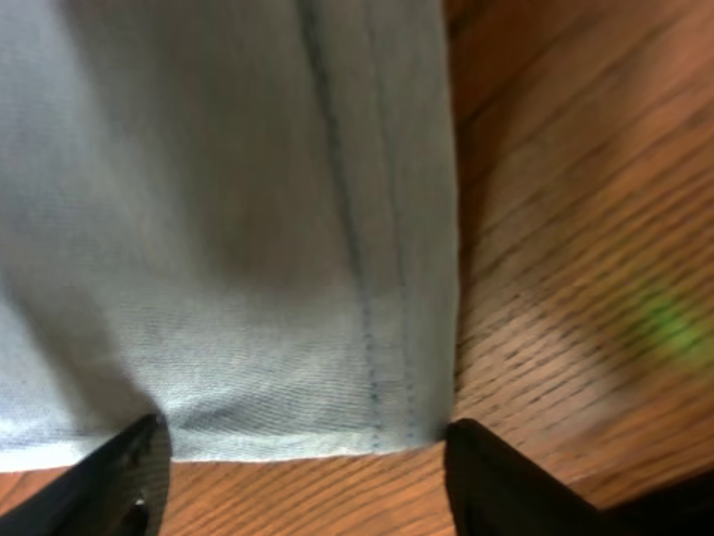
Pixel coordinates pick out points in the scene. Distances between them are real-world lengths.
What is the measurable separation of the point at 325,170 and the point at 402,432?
59mm

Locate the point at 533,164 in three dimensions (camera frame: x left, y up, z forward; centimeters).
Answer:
(-2.5, 1.5, 7.1)

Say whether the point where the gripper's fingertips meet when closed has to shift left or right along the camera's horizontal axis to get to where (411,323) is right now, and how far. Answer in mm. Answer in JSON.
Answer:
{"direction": "right", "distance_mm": 19}

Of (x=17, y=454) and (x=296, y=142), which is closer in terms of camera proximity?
(x=296, y=142)

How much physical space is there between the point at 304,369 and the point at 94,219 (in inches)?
1.73

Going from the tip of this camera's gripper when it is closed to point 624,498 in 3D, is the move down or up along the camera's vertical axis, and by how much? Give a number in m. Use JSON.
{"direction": "down", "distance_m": 0.020}

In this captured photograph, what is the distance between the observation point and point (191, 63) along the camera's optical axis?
0.056 metres

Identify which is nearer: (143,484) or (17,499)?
(143,484)

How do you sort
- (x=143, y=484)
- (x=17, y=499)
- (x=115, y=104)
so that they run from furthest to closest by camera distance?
1. (x=17, y=499)
2. (x=143, y=484)
3. (x=115, y=104)

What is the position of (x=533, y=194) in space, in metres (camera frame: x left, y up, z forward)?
(-0.026, 0.011, 0.074)

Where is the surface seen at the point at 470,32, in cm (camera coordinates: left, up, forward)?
(-1.4, 2.8, 5.9)

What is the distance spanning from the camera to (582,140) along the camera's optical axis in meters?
0.070

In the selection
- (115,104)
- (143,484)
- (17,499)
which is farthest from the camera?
(17,499)

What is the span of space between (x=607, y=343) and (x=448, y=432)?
0.113ft

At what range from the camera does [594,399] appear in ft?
0.350

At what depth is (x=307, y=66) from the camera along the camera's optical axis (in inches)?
2.29

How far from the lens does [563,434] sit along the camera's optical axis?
113mm

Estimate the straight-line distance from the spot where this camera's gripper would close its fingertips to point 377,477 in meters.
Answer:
0.030

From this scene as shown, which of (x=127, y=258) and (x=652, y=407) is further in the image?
(x=652, y=407)

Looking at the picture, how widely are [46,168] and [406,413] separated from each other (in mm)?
76

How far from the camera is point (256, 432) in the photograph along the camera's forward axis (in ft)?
0.321

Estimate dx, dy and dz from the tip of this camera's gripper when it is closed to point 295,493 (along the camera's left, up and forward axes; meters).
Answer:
(0.005, -0.020, 0.022)

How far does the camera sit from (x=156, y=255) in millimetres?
71

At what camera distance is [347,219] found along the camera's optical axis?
0.072m

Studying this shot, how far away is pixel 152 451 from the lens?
0.269 feet

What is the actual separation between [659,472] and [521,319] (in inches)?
2.83

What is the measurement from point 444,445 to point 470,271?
1.93 inches
